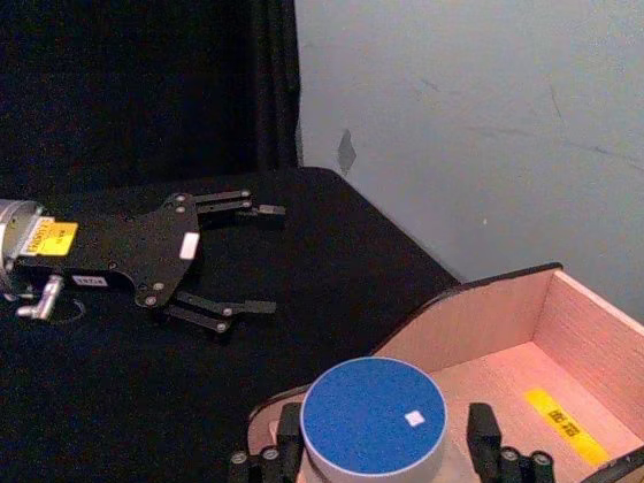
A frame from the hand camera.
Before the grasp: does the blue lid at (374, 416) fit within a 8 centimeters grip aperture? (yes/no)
yes

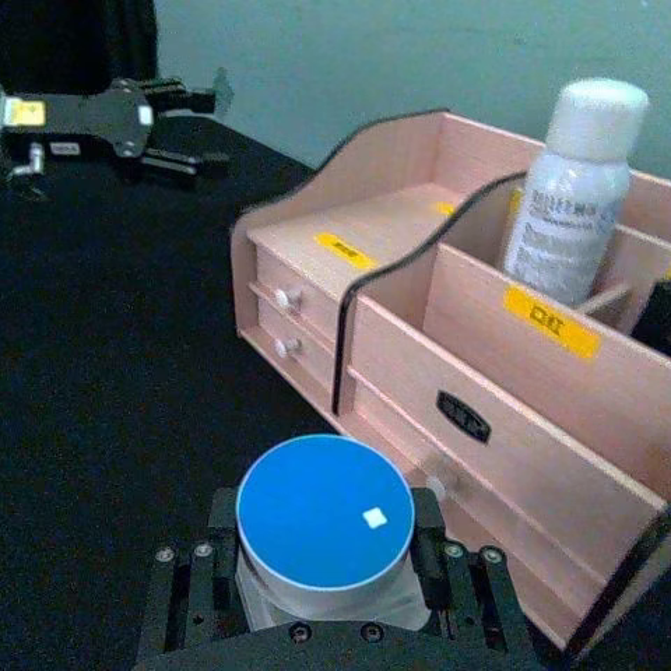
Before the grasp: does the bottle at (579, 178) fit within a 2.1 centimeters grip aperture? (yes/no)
no

